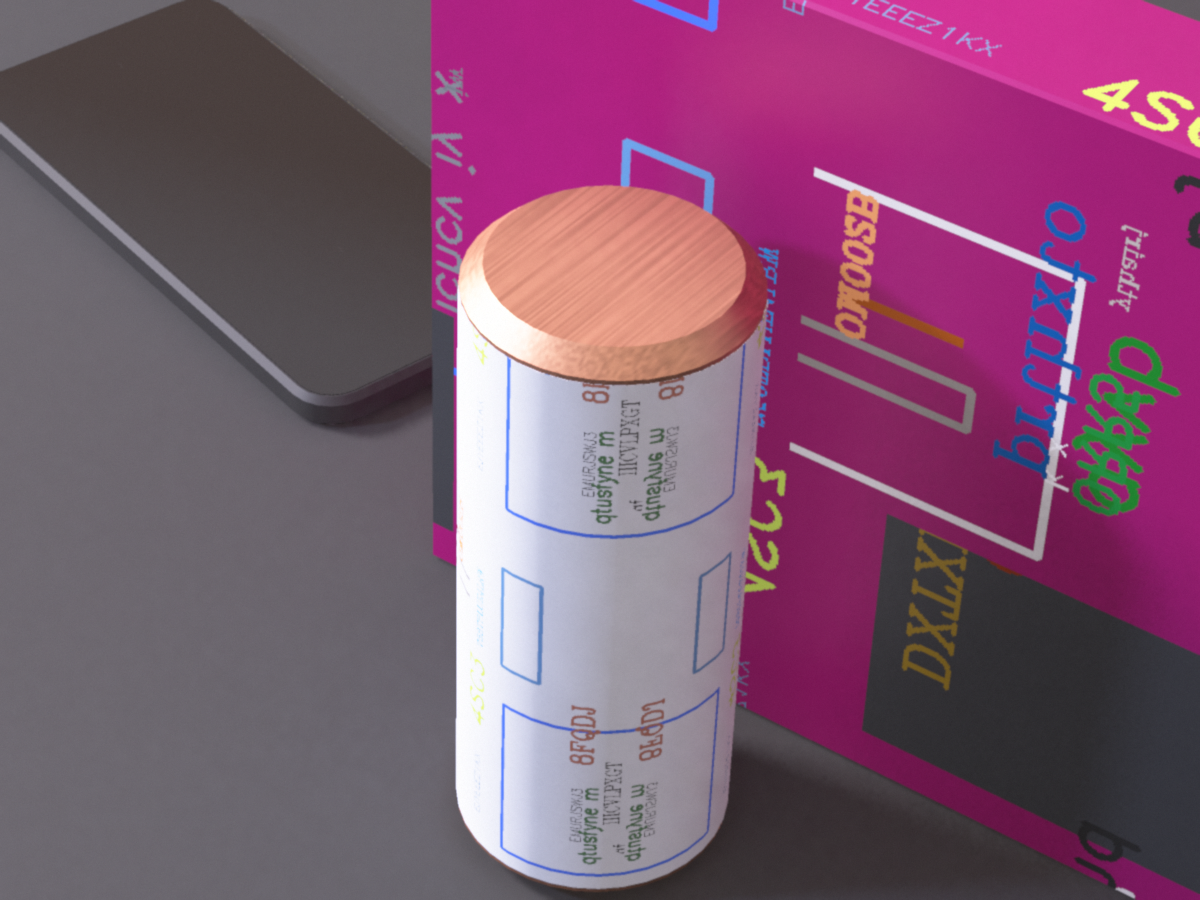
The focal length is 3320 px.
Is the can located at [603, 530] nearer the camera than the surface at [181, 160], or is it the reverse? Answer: The can located at [603, 530]
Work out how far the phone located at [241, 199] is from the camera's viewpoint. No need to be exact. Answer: 79 cm
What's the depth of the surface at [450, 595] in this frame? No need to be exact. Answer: 70 cm
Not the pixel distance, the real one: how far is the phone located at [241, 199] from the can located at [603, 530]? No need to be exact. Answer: 24 cm
